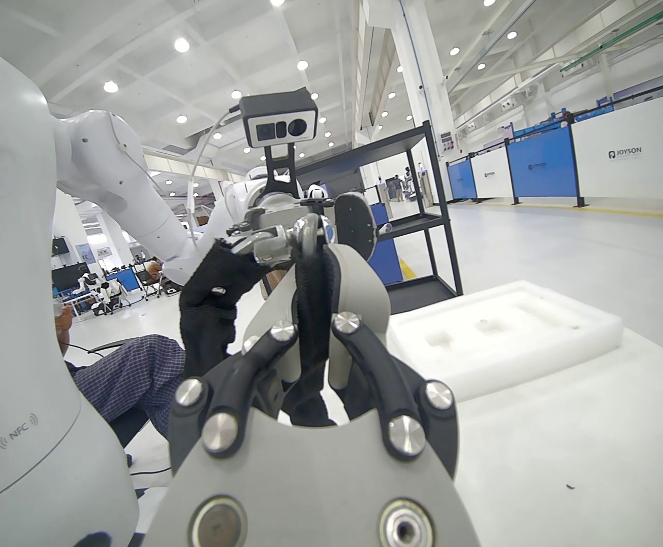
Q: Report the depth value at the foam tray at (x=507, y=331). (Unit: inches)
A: 15.2 inches
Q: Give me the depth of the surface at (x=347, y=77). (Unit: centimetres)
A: 592.4 centimetres
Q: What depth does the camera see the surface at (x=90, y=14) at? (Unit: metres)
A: 2.870 metres
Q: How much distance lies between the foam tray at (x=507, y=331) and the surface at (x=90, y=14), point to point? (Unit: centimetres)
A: 542.7 centimetres
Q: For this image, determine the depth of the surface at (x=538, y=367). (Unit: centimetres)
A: 32.4 centimetres
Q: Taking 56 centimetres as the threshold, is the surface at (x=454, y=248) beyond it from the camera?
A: yes
